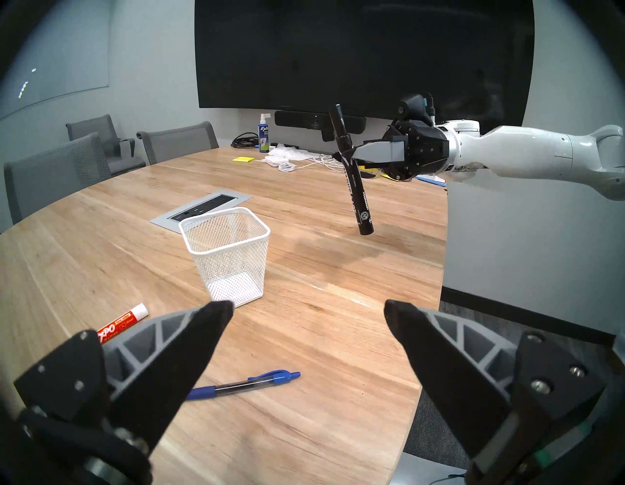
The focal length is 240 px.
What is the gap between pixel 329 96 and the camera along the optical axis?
1.030 metres

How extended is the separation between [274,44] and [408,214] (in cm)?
102.9

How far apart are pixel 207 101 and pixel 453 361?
1.637m

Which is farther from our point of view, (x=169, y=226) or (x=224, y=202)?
(x=224, y=202)

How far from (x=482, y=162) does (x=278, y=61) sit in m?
1.090

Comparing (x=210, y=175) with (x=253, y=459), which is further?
(x=210, y=175)

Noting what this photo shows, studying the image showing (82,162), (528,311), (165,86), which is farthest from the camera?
(165,86)

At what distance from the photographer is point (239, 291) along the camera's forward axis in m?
0.311

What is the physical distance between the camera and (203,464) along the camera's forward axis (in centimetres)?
16.5

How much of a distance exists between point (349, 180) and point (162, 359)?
0.877 ft

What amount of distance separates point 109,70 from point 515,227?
3.303 m

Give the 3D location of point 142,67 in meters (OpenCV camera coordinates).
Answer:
(-1.311, -1.346, 1.506)

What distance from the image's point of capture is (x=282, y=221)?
0.552m

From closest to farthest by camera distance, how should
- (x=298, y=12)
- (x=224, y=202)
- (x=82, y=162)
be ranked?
1. (x=224, y=202)
2. (x=82, y=162)
3. (x=298, y=12)

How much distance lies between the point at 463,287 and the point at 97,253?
63.35 inches

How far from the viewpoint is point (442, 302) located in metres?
1.394

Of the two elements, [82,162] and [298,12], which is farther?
[298,12]

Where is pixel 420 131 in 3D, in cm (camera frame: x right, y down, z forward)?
(14.6, -14.7, 30.1)

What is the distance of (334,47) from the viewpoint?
918 millimetres

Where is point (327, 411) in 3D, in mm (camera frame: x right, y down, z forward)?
(16, 168, 217)

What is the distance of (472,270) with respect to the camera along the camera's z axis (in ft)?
4.077

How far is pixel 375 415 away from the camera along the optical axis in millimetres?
215

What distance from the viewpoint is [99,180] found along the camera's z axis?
843 millimetres
